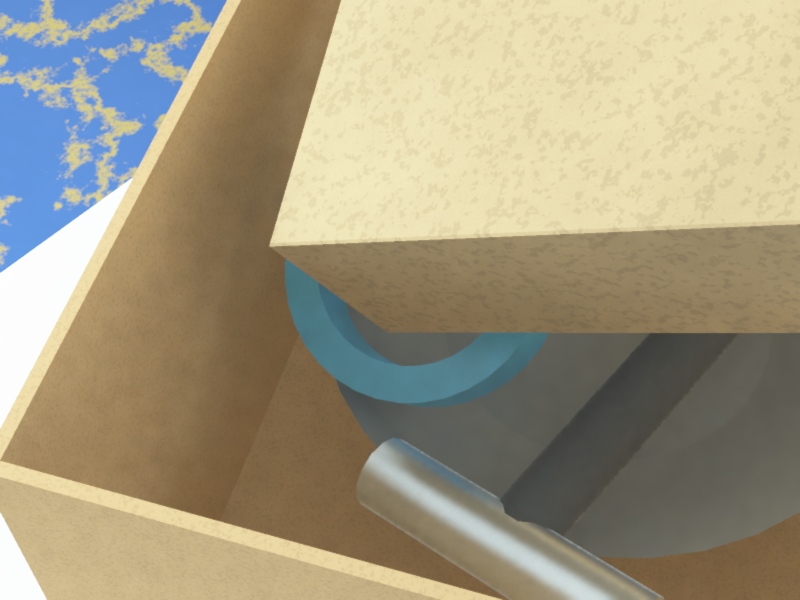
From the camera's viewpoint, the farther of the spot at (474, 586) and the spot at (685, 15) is the spot at (474, 586).
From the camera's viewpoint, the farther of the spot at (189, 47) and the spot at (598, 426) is the spot at (189, 47).
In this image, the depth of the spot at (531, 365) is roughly 61.0cm.
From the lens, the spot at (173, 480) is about 58.7cm away.
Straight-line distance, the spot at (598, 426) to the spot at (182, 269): 15.6cm.
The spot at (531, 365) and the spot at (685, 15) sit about 21.0cm from each other.
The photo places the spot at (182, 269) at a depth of 54.2cm.
